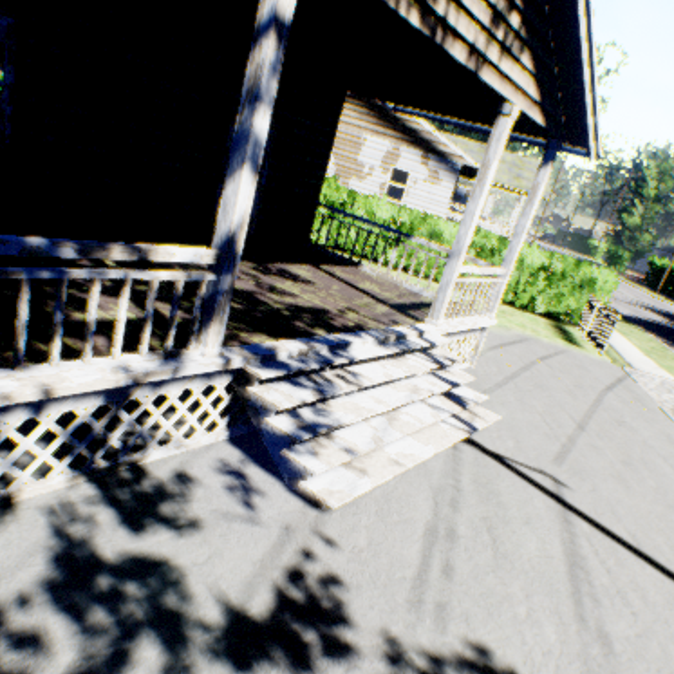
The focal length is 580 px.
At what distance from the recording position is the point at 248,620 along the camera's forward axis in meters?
3.94

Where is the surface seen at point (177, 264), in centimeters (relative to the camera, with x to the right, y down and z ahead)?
(-241, -106, 897)

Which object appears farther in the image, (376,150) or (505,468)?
(376,150)

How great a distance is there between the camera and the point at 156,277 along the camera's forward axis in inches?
188

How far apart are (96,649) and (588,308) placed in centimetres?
1954

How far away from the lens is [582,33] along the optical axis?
8245 millimetres

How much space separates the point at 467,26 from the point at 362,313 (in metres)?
4.12

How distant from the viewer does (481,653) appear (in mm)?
4225

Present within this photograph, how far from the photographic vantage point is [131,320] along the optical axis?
241 inches

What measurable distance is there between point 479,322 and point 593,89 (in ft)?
13.5

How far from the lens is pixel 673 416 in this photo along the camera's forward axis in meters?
12.7

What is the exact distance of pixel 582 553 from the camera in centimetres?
604

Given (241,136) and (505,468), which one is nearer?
(241,136)

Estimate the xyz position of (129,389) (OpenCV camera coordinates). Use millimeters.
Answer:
(-1798, 475, 5021)

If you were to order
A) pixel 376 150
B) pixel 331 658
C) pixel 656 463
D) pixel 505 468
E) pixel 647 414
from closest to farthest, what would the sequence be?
pixel 331 658 < pixel 505 468 < pixel 656 463 < pixel 647 414 < pixel 376 150

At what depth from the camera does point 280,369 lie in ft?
19.7

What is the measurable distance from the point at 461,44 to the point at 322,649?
6487 mm

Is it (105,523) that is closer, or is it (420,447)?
(105,523)

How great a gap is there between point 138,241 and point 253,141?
538 cm

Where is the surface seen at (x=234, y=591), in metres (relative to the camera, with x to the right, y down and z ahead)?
(-0.77, 1.91, 4.16)

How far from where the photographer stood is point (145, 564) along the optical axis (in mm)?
4194

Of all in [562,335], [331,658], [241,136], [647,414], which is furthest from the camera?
[562,335]

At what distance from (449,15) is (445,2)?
16 centimetres
